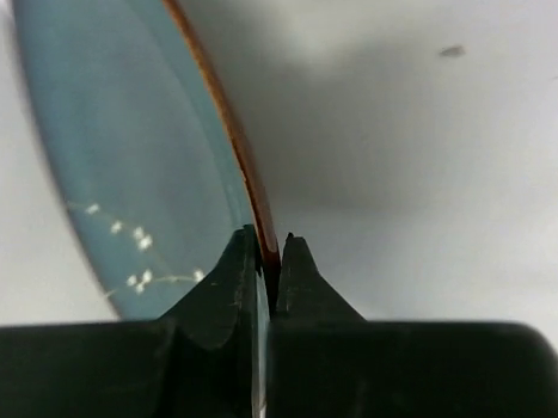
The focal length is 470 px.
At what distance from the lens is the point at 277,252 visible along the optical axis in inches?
4.95

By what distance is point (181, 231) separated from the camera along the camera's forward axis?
0.23 meters

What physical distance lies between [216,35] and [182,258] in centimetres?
11.1

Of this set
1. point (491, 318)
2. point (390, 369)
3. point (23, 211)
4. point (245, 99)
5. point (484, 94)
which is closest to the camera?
point (390, 369)

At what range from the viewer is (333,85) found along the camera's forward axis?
0.526 feet

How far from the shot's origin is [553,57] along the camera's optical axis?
0.12m

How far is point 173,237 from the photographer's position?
236 mm

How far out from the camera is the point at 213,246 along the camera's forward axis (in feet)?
0.71

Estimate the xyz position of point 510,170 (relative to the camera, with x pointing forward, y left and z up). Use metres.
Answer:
(0.137, -0.070, 0.012)

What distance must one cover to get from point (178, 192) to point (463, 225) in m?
0.13

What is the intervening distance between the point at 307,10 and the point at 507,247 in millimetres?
102

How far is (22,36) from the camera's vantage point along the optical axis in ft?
0.83

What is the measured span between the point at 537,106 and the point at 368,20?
0.06m

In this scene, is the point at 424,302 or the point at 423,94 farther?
the point at 424,302

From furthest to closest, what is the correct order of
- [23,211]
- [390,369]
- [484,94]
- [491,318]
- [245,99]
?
[23,211], [245,99], [491,318], [484,94], [390,369]

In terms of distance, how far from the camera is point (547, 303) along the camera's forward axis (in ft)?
0.49

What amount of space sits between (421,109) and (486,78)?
23 millimetres

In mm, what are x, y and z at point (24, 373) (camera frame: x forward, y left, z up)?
(32, 17, -11)

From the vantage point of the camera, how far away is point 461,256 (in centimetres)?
16.1

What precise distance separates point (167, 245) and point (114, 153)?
0.178 ft

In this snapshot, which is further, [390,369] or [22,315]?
[22,315]

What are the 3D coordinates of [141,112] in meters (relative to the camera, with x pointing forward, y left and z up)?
(0.213, 0.062, 0.044)
